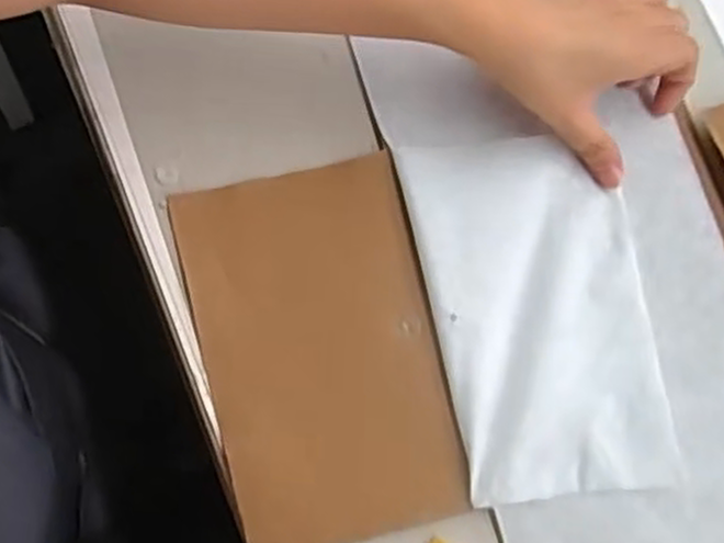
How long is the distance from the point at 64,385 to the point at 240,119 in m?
0.22

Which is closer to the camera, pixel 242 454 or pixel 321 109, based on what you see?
pixel 242 454

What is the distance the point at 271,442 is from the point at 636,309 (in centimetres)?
22.1

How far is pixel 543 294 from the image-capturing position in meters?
0.49

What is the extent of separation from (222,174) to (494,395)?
193 millimetres

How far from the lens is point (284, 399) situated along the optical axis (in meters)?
0.45

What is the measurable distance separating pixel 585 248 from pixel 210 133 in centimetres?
22.4

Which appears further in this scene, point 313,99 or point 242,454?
point 313,99

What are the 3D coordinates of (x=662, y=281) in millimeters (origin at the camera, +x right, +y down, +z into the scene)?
(166, 5, 514)

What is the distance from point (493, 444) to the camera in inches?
18.21

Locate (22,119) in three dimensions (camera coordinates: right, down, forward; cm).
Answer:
(-46.4, -20.9, 107.2)

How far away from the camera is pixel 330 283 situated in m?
0.47

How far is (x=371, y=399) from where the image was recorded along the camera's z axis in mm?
462

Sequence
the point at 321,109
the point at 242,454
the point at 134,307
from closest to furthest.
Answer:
the point at 242,454
the point at 321,109
the point at 134,307

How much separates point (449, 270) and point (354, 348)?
6.8cm

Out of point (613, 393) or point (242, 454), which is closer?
point (242, 454)

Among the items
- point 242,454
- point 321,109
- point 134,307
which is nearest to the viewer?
point 242,454

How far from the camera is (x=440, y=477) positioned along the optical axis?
0.46m

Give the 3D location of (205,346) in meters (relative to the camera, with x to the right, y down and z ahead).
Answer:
(-0.087, 0.041, 0.452)

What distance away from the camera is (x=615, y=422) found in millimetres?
487

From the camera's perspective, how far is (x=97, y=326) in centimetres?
57.3

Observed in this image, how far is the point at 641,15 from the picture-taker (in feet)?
1.63

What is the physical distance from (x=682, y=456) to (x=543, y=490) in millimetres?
82
